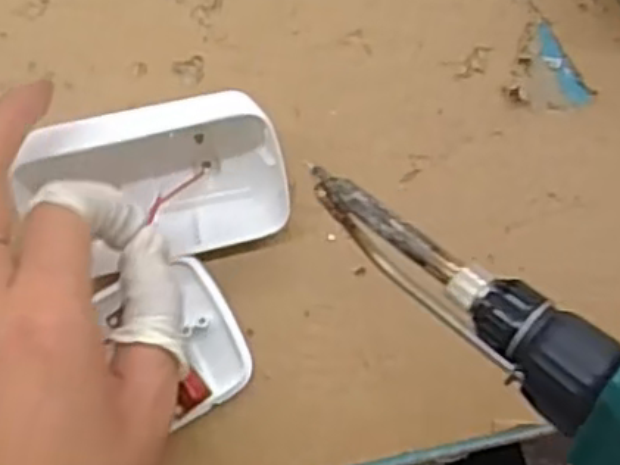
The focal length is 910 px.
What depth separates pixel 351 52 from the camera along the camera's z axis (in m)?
0.377

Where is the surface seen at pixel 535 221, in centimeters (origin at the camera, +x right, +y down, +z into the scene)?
(8.9, -0.5, 36.3)

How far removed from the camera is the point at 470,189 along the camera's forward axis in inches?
14.37

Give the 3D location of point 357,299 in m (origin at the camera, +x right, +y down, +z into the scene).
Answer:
(0.018, 0.025, 0.353)

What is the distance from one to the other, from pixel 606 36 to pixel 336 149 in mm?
124

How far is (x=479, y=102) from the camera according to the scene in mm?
373

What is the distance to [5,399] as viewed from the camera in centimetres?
25.1

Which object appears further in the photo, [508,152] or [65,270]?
[508,152]

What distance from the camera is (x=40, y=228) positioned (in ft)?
0.892

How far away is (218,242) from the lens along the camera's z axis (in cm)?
34.9

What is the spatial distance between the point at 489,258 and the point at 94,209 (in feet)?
0.513

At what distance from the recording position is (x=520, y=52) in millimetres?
378

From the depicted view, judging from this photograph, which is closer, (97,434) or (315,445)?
(97,434)

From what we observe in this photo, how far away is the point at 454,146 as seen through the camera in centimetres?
36.8

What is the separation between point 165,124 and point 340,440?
0.135 m

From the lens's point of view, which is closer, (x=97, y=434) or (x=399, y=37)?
(x=97, y=434)

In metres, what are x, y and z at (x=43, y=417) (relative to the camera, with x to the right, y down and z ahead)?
(-0.073, 0.050, 0.253)

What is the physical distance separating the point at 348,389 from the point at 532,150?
0.120 meters

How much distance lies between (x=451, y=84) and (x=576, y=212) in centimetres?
7.1

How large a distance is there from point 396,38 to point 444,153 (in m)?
0.053

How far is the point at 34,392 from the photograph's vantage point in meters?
0.251
